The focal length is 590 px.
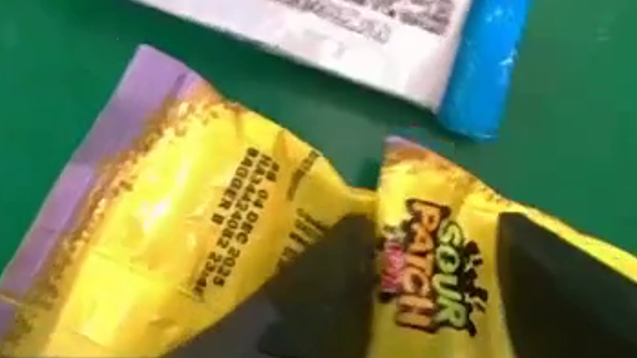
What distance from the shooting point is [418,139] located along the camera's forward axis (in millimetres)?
115

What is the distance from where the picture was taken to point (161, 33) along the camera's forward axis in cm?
11.0

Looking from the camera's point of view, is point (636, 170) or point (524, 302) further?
point (636, 170)

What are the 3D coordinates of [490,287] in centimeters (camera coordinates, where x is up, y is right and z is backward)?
(-1.8, 2.9, -9.9)

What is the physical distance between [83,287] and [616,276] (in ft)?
0.25

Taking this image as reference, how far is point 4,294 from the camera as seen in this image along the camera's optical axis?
0.10 meters

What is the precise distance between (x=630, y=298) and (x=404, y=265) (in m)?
0.04

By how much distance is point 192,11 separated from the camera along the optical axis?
0.10 metres

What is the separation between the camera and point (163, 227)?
0.10 metres

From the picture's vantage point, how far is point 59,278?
0.327ft

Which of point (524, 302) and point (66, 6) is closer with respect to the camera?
point (524, 302)

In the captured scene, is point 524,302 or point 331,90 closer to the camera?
point 524,302

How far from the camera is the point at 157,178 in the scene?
98 millimetres

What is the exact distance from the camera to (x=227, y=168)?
0.10m

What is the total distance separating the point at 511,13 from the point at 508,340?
0.06 meters

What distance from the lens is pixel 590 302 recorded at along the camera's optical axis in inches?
2.70

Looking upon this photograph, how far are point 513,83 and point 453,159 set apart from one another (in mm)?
22

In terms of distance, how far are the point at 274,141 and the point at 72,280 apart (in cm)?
3.8

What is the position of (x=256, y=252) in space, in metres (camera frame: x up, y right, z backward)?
(-0.012, -0.010, -0.099)

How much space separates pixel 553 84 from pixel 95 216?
92 millimetres

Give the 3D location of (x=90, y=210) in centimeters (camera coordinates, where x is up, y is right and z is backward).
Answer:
(-0.5, -3.7, -10.2)
